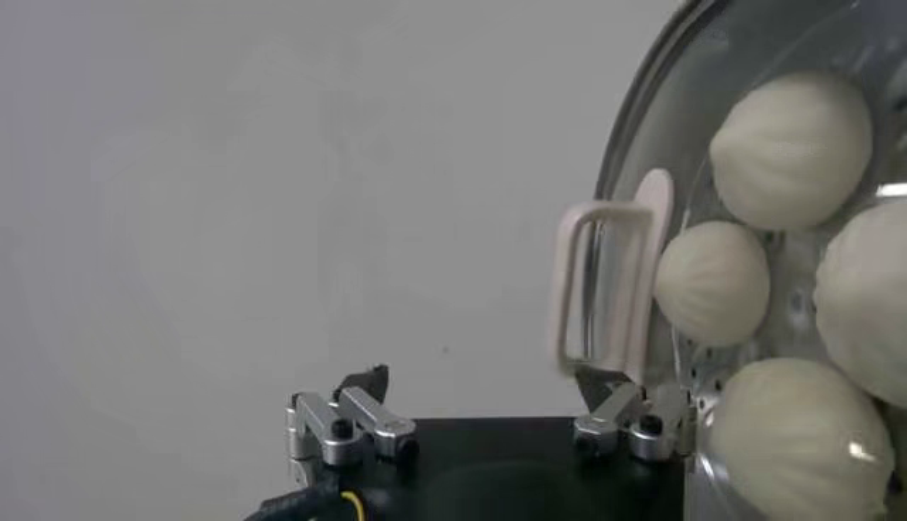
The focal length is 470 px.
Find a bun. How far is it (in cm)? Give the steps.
Location: (790, 149)
Edge pixels: (732, 109), (852, 192)
Size in the image = sqrt((852 - 732)^2 + (192 - 109)^2) = 146 px
Physical size ≈ 6.6 cm
Depth = focal length * physical size / size in the image = 470 * 6.6 / 146 = 21.2 cm
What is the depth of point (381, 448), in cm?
15.3
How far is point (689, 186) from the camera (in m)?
0.321
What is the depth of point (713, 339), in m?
0.281
